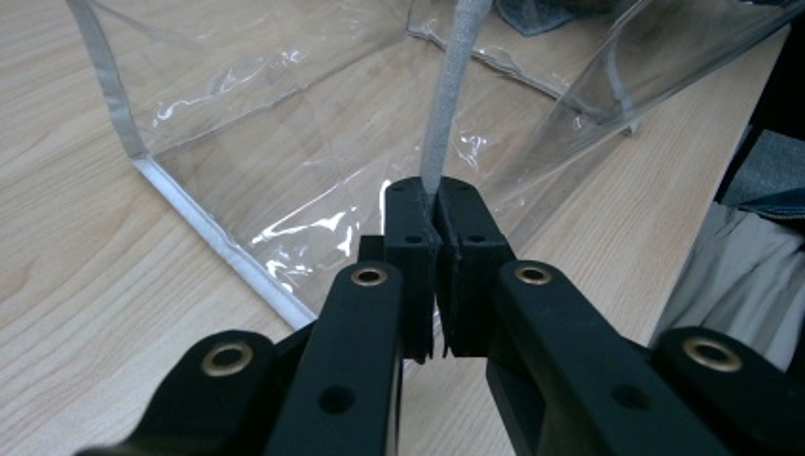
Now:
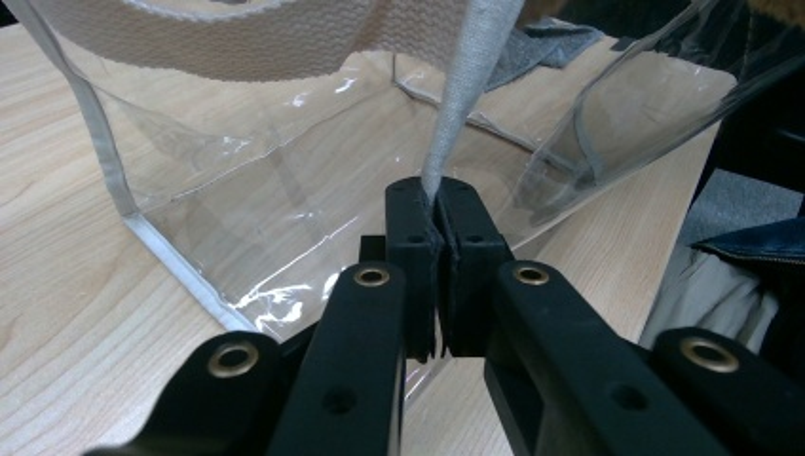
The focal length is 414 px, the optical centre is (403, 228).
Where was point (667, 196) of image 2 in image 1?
[708, 144]
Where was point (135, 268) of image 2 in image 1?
[147, 215]
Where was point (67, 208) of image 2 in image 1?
[81, 156]
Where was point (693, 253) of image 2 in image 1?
[730, 212]
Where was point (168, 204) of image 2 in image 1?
[178, 147]
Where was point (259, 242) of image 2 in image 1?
[270, 189]
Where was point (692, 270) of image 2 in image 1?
[728, 229]
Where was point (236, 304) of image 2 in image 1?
[245, 246]
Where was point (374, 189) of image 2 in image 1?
[389, 138]
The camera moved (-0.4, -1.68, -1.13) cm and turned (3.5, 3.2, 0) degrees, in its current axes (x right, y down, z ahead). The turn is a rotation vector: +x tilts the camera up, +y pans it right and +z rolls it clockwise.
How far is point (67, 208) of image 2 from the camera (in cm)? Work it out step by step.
In image 1: (81, 156)
Lens distortion: small
Without the rotation = (81, 156) rotated by (-3.5, -3.2, 0) degrees = (45, 179)
Shift in y = 179 - 208 = -29 px
Pixels from centre = 179 - 228 = -49 px
Depth = (focal length * move down - pixels from centre * move ahead) / shift = (414 * (-1.68) - (-49) * (-1.13)) / (-29) = (-695.52 - 55.37) / (-29) = -750.89 / (-29) = 25.9 cm
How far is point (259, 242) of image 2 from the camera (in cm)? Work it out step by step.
In image 1: (270, 189)
Lens distortion: small
Without the rotation = (270, 189) rotated by (-3.5, -3.2, 0) degrees = (245, 214)
Shift in y = 214 - 242 = -28 px
Pixels from centre = 214 - 228 = -14 px
Depth = (focal length * move down - pixels from centre * move ahead) / shift = (414 * (-1.68) - (-14) * (-1.13)) / (-28) = (-695.52 - 15.82) / (-28) = -711.34 / (-28) = 25.4 cm
